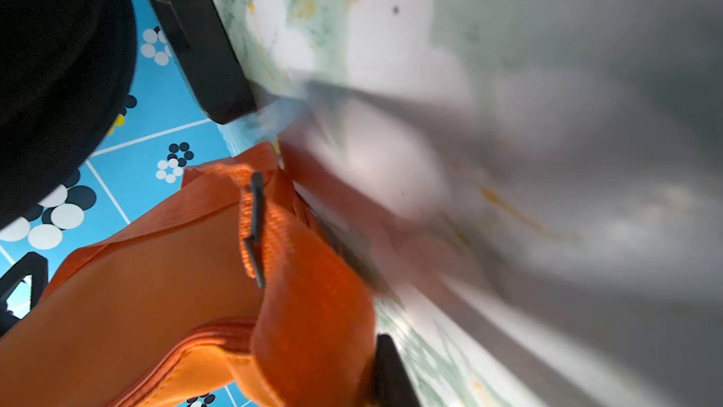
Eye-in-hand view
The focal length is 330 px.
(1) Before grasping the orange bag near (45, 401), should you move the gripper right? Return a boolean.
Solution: false
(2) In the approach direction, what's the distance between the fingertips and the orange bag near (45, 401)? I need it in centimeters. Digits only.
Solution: 1.0
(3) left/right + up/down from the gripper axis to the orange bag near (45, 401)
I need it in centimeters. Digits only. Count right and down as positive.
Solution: (-11.0, 3.9)
